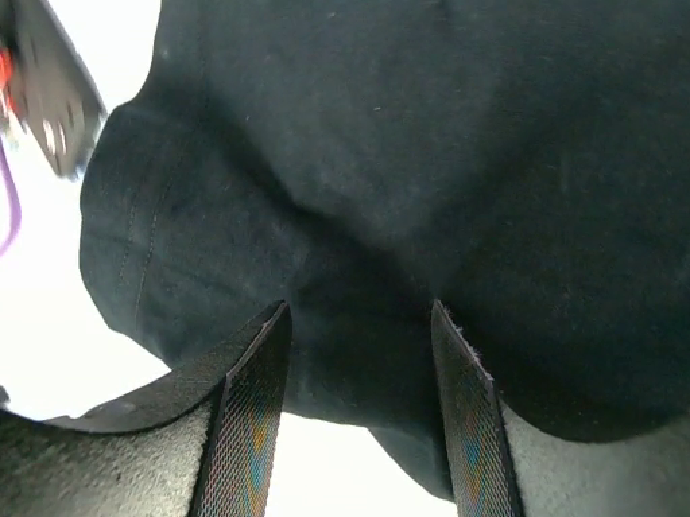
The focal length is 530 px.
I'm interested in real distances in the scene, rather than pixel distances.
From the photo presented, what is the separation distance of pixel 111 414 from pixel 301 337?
0.088m

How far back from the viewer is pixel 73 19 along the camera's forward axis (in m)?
0.246

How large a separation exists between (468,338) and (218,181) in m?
0.105

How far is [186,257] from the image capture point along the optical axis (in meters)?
0.187

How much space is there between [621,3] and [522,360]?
3.16 inches

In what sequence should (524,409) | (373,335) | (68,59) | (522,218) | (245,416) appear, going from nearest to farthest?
(524,409) < (245,416) < (522,218) < (373,335) < (68,59)

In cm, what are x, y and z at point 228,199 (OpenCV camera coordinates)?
(-3.8, -1.9, 17.5)

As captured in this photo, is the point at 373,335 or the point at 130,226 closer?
the point at 373,335

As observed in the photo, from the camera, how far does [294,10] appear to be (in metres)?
0.153

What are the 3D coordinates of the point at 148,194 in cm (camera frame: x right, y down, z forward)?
(-7.1, -2.3, 19.5)

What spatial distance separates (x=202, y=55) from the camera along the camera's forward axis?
7.42 inches

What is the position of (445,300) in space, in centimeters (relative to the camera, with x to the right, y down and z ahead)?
(2.6, 1.1, 13.8)

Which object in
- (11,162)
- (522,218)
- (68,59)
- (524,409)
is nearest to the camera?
(524,409)

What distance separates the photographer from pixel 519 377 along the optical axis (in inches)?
3.60

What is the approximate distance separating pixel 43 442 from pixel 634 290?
10.8 centimetres

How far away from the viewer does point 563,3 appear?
0.107 metres

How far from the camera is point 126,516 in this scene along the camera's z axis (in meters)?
0.058

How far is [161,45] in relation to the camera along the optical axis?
0.201m

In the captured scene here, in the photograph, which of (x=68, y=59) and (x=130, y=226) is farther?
(x=68, y=59)

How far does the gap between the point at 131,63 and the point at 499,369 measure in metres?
0.203

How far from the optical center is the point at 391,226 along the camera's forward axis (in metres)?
0.144

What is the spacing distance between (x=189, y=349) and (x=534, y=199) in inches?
5.24
